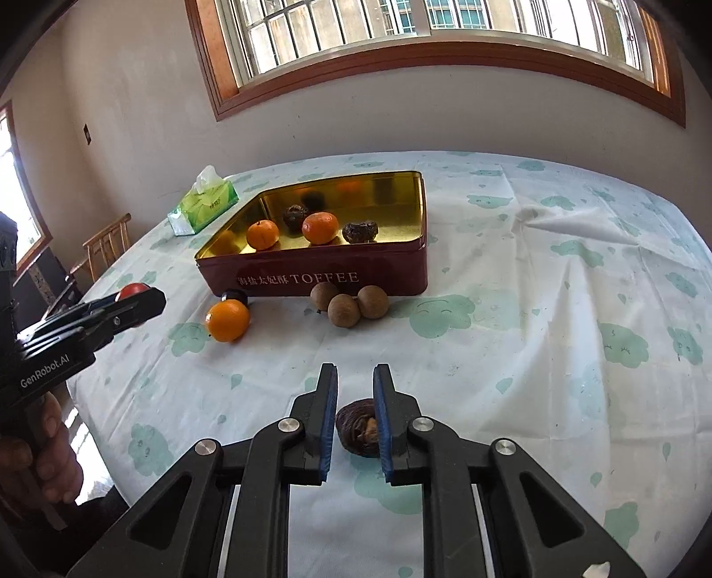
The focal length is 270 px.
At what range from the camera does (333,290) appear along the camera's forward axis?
8.84 inches

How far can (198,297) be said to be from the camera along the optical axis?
0.951 ft

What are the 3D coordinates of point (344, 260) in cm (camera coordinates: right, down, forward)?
(-0.8, -3.4, 21.6)

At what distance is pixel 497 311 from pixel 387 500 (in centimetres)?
15.6

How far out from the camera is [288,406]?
0.170 m

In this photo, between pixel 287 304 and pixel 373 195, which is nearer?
pixel 287 304

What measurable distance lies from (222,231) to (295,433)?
0.980 ft

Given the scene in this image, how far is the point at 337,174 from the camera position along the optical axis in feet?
1.695

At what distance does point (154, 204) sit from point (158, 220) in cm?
14.0

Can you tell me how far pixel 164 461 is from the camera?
146 millimetres

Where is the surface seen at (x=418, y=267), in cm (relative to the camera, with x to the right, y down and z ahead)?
(5.1, -2.7, 21.1)

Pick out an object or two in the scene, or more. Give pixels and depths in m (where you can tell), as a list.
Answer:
- dark wrinkled fruit (358, 431): 0.124 m
- tin (312, 278): 0.236 m
- small dark fruit (235, 297): 0.244 m
- wooden chair (107, 249)

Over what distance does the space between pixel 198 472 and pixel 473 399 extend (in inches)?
5.85

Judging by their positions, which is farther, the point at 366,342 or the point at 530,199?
the point at 530,199

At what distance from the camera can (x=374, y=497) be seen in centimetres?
11.9

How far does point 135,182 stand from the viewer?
1274 millimetres

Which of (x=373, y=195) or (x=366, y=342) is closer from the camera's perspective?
(x=366, y=342)

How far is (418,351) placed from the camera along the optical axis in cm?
18.4
